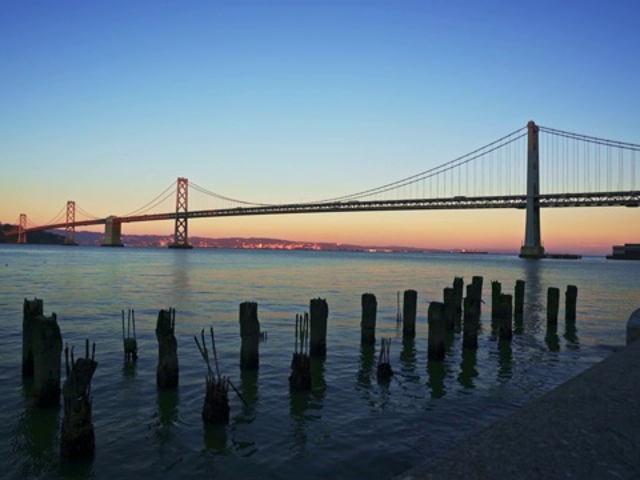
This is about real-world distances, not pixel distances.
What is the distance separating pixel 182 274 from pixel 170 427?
3086 cm

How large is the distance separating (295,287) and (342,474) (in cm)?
2136

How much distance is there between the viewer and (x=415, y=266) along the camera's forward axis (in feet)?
204

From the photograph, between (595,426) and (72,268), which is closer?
(595,426)

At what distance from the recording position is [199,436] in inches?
206

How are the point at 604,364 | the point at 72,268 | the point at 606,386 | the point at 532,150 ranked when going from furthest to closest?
the point at 532,150, the point at 72,268, the point at 604,364, the point at 606,386

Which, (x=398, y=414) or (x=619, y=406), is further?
(x=398, y=414)

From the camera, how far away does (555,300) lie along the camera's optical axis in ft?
44.1

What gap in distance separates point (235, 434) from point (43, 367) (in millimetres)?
2327

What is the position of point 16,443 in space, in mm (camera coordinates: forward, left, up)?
(5040, 2872, -1926)

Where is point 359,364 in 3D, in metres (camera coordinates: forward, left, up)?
(8.72, -0.62, -2.00)

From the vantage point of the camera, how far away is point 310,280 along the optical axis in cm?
3122

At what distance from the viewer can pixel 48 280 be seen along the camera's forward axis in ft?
89.1

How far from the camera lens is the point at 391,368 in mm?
8185

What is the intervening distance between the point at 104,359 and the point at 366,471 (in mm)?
5616

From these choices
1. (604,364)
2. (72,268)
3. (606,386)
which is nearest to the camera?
(606,386)

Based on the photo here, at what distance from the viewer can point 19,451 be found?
4.85 meters

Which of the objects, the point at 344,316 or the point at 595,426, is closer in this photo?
the point at 595,426

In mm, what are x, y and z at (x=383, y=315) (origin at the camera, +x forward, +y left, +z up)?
(15530, -1792, -2147)

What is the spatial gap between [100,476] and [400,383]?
4.37 meters

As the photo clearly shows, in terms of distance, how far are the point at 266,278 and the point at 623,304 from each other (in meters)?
19.4

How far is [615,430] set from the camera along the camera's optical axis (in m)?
2.95

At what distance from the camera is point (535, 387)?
7.55 m
